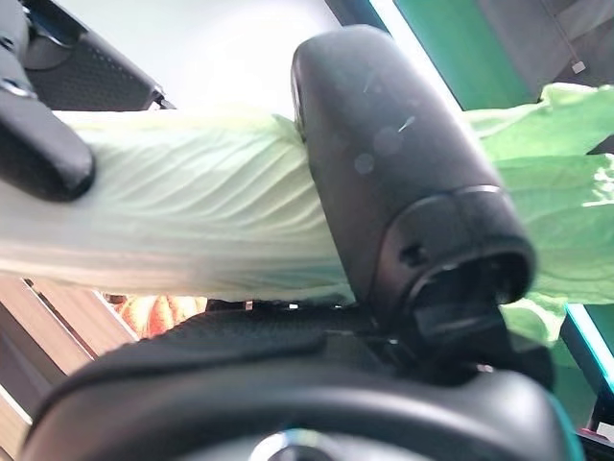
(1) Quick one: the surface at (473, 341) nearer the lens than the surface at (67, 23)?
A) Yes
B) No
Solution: A) Yes
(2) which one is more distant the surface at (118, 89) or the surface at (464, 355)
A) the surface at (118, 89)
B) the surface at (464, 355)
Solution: A) the surface at (118, 89)
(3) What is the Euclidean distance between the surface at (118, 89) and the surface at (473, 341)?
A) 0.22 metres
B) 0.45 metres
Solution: A) 0.22 metres
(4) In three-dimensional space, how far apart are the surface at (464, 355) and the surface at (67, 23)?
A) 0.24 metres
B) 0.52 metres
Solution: A) 0.24 metres
